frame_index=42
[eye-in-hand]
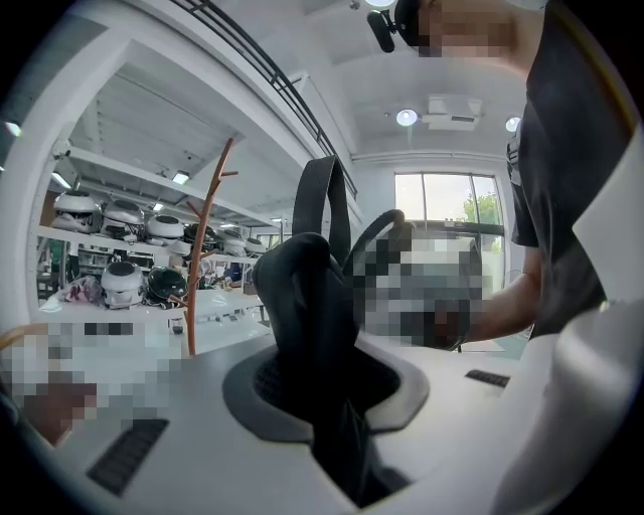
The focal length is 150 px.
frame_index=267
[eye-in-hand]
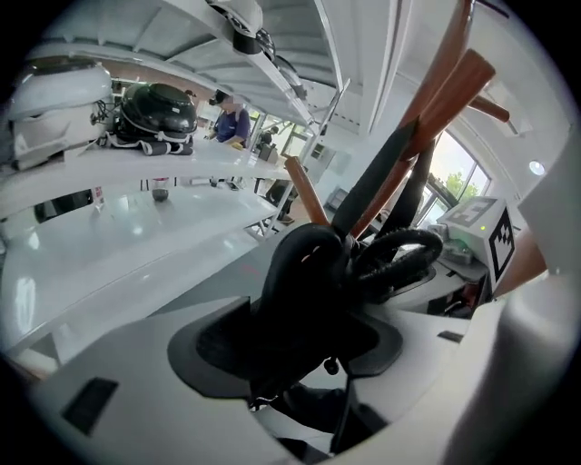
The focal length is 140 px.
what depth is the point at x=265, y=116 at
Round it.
4 ft
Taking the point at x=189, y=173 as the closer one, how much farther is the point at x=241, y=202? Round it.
3 ft
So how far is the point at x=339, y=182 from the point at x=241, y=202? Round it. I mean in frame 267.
12 ft
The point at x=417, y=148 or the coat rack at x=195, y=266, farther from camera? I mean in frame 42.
The point at x=417, y=148
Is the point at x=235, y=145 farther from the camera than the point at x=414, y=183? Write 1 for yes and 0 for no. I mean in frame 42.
0
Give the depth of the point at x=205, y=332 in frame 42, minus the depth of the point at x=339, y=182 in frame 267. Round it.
-9 ft
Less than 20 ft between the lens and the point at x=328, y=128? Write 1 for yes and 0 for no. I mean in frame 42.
1
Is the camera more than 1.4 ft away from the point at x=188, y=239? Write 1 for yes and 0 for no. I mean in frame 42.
1
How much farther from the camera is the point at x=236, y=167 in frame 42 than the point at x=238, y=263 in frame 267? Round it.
4 ft
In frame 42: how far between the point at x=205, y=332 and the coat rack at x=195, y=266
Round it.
4 ft
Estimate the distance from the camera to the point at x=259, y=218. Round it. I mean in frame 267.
4 ft
